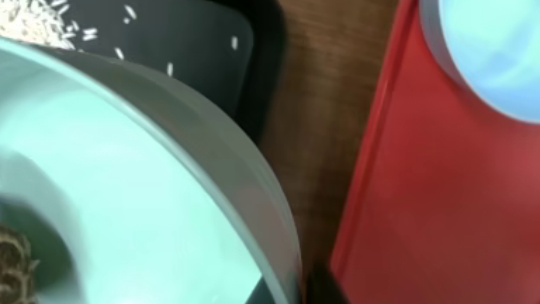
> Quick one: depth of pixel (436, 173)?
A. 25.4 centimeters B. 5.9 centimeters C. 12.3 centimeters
A. 25.4 centimeters
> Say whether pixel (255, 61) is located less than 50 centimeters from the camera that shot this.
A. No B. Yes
B. Yes
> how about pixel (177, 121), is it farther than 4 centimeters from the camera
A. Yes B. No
A. Yes
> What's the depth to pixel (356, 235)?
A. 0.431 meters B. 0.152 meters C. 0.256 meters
C. 0.256 meters
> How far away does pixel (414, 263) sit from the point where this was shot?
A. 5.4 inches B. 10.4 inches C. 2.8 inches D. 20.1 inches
B. 10.4 inches
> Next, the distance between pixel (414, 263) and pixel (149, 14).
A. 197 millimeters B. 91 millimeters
A. 197 millimeters
